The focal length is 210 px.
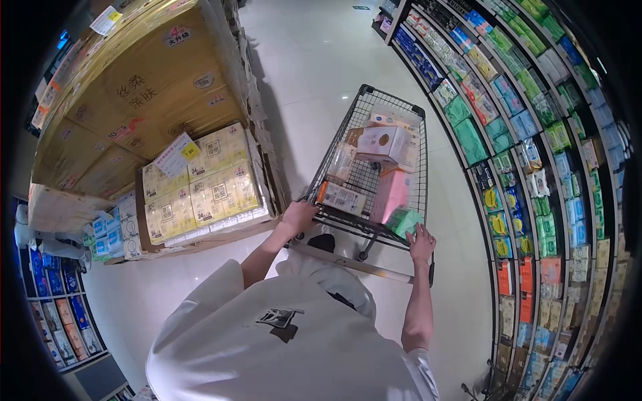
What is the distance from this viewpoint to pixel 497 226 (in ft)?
4.654

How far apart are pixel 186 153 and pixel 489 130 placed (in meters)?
2.054

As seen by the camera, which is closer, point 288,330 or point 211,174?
point 288,330

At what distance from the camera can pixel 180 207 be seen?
533mm

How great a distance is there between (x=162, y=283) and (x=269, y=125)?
1799 millimetres

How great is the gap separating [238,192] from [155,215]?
32.4 centimetres

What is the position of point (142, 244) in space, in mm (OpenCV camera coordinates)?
(-652, 142, 503)

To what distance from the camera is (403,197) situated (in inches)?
34.74

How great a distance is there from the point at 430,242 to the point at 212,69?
81.9 cm

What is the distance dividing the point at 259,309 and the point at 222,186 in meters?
0.426

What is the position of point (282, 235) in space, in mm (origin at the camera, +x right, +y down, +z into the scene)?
(-105, 77, 494)

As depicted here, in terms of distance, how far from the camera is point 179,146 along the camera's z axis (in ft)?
1.624

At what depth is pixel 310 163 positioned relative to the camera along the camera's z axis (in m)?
1.484

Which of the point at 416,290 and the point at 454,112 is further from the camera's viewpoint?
the point at 454,112

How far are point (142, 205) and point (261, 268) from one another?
0.516m

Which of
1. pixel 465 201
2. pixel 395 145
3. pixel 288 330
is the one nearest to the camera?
pixel 288 330

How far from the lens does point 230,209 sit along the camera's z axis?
55.7 cm

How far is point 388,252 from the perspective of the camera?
1583 mm

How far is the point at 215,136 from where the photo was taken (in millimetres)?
584

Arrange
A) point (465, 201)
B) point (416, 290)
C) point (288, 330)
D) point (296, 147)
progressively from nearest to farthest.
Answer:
point (288, 330) < point (416, 290) < point (296, 147) < point (465, 201)

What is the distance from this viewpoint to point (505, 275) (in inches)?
52.69

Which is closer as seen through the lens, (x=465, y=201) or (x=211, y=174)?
(x=211, y=174)

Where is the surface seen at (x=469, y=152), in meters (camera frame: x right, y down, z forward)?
(1.350, -0.484, 1.542)
